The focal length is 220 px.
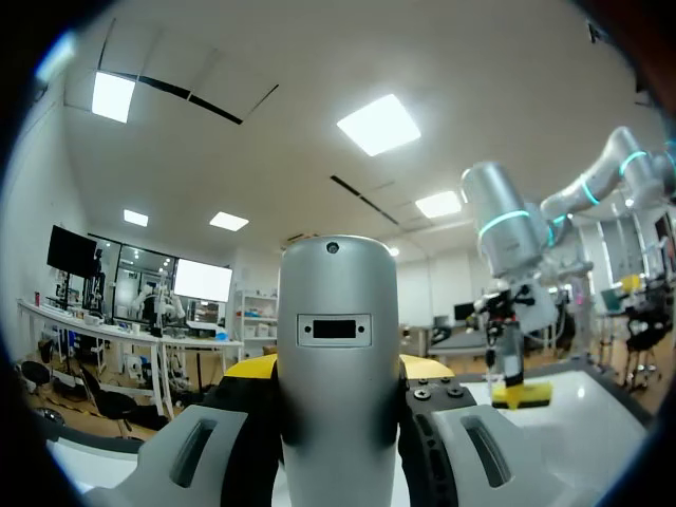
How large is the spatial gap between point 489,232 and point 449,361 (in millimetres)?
3406

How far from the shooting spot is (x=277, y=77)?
4.124 ft

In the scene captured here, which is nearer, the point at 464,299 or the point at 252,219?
the point at 252,219

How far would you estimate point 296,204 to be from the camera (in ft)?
10.613

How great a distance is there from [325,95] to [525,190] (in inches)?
124.57

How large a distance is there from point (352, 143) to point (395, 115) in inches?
23.65

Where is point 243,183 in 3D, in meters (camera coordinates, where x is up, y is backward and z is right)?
(1.032, -2.611, -1.313)

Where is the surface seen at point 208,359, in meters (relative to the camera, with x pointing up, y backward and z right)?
(-1.218, -2.222, -1.673)

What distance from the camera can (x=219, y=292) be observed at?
6.746ft

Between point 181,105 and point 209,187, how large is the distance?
1.437 meters

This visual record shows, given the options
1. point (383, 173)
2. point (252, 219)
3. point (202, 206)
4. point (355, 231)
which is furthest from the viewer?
point (355, 231)

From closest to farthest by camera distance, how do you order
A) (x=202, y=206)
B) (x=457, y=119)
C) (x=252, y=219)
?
(x=457, y=119) → (x=202, y=206) → (x=252, y=219)

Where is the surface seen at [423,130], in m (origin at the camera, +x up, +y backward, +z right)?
(1.306, -1.850, 0.791)

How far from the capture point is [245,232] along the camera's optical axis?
409.0cm

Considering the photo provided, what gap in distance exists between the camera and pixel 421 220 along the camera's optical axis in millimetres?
3787

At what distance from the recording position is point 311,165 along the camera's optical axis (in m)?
2.410

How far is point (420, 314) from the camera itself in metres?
4.980

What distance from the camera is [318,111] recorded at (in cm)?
166.2

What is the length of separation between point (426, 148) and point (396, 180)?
26.21 inches

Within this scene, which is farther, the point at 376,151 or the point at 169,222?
the point at 169,222

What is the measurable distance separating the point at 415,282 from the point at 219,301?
14.386 ft

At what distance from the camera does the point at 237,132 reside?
69.73 inches

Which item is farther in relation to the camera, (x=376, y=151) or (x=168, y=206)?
(x=168, y=206)
